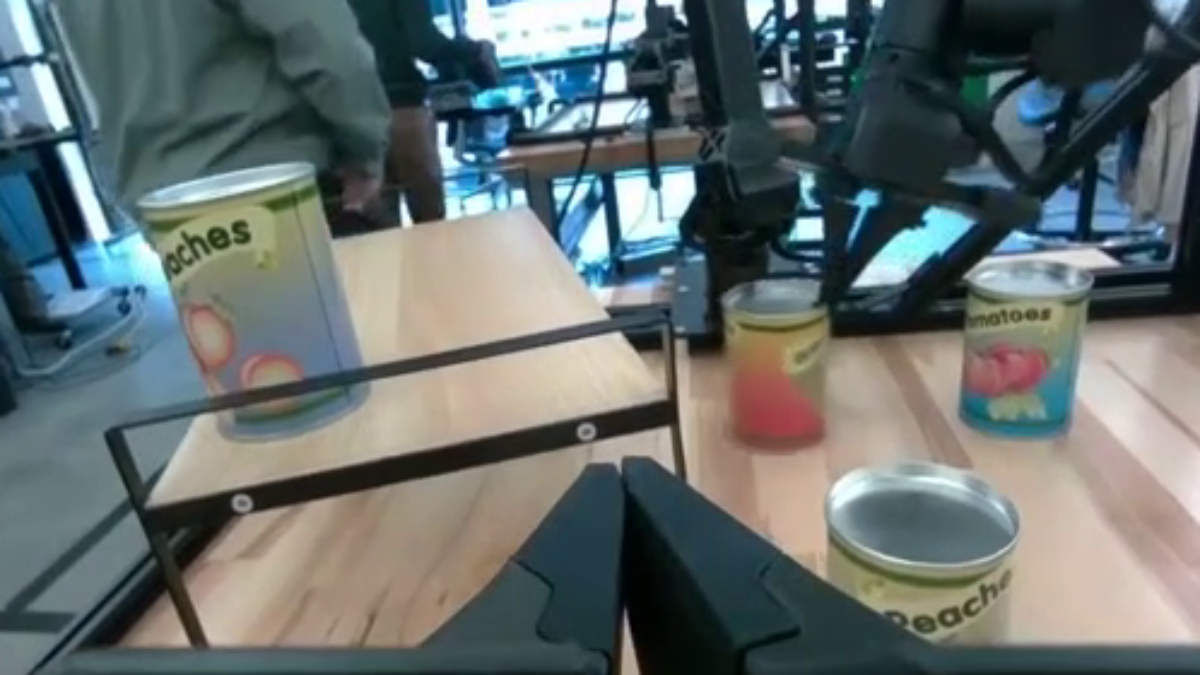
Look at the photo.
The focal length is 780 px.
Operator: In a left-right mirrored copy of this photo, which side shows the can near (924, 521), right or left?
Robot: left
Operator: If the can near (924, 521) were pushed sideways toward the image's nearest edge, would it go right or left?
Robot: right
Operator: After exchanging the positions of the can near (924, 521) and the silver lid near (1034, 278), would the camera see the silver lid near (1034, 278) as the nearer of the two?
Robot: yes
